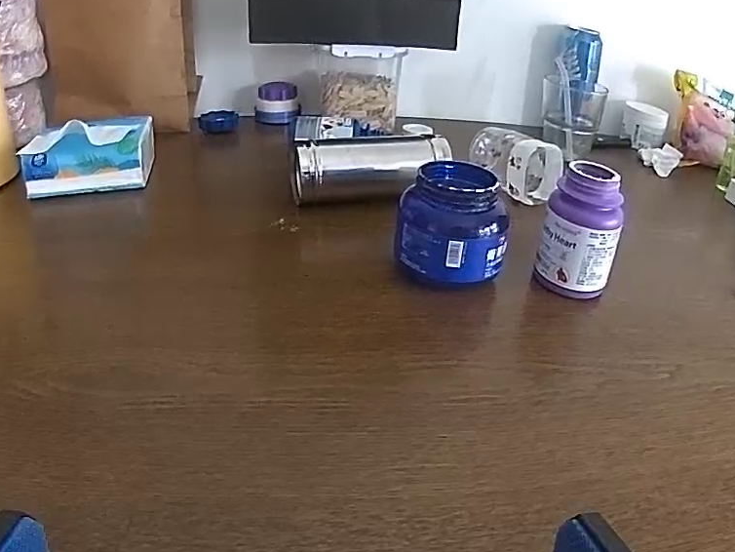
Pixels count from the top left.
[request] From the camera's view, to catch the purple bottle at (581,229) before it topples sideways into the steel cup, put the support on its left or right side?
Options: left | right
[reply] left
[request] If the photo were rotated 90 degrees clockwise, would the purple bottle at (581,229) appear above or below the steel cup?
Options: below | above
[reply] below
